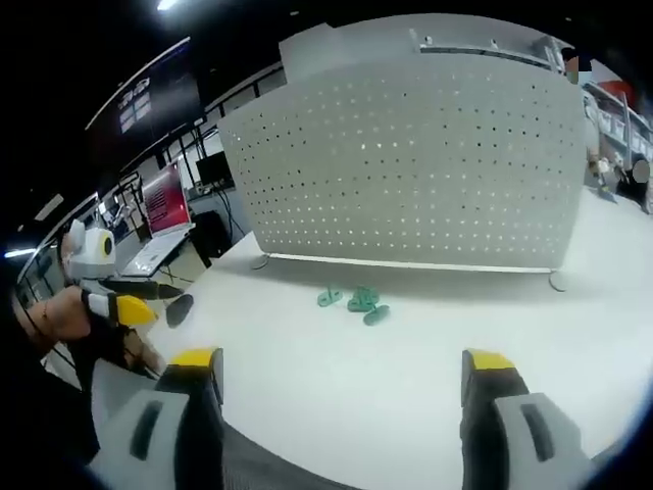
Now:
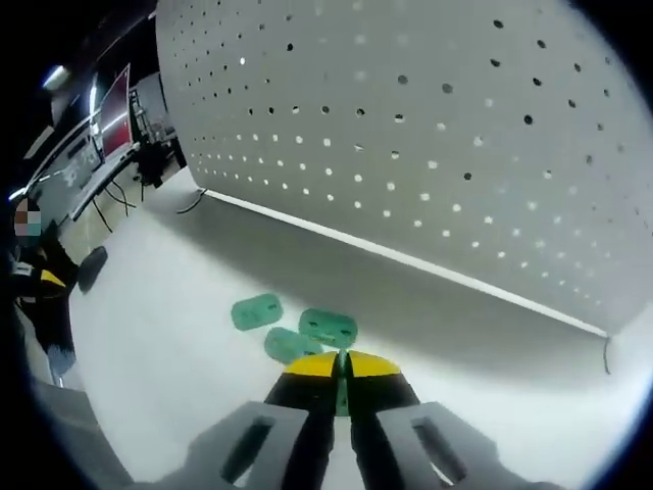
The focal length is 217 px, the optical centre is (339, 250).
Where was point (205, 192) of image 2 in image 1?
[270, 255]
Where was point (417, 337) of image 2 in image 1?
[404, 290]
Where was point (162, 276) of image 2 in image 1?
[261, 299]
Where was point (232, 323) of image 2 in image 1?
[317, 305]
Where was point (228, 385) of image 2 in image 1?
[322, 329]
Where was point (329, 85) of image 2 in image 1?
[346, 197]
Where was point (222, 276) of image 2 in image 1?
[305, 289]
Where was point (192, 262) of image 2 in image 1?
[281, 289]
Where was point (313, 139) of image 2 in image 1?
[342, 219]
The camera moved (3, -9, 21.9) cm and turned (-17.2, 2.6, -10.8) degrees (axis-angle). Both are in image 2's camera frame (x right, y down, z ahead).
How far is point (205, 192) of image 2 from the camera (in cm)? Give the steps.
In image 1: (270, 255)
Lens distortion: too large to triangulate
Depth by eye: about 30.3 cm
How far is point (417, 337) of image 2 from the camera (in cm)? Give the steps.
In image 1: (404, 290)
Lens distortion: too large to triangulate
Depth by eye: about 15.2 cm
